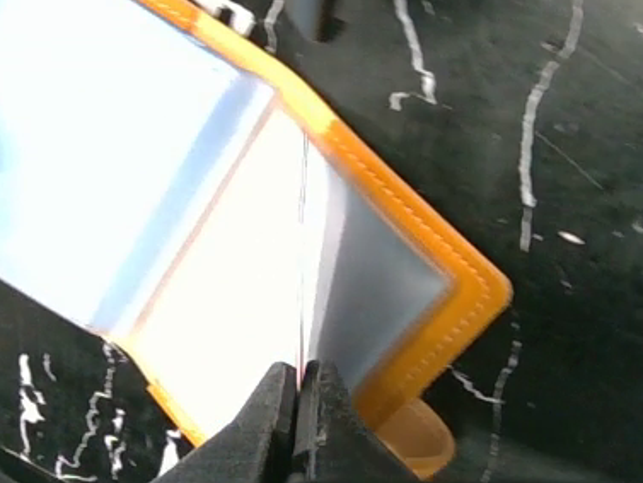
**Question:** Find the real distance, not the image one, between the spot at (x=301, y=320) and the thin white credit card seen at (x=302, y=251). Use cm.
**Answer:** 1.7 cm

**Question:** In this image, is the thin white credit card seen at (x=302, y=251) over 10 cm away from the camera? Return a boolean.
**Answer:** True

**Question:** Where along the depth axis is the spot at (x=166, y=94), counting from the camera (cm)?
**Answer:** 18.7 cm

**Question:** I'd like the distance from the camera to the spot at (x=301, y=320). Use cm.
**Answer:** 17.9 cm

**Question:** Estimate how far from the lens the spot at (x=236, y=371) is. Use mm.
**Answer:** 202 mm

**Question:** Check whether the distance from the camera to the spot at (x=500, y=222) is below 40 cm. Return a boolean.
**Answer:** True

